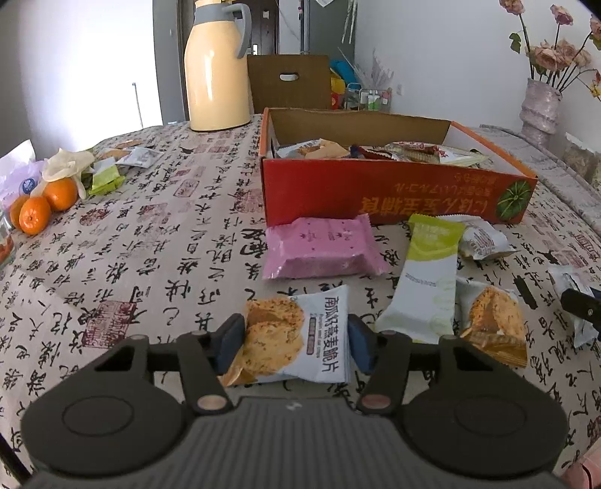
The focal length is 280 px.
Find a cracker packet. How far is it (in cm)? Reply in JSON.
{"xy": [278, 339], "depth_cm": 13.4}
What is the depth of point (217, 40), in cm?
42.7
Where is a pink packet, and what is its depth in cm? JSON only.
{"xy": [319, 248], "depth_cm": 20.6}
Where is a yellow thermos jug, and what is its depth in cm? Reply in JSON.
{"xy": [218, 68], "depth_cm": 46.2}
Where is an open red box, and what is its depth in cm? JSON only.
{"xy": [376, 192], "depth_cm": 24.0}
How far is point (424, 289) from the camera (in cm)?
17.4
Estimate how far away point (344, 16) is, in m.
2.148
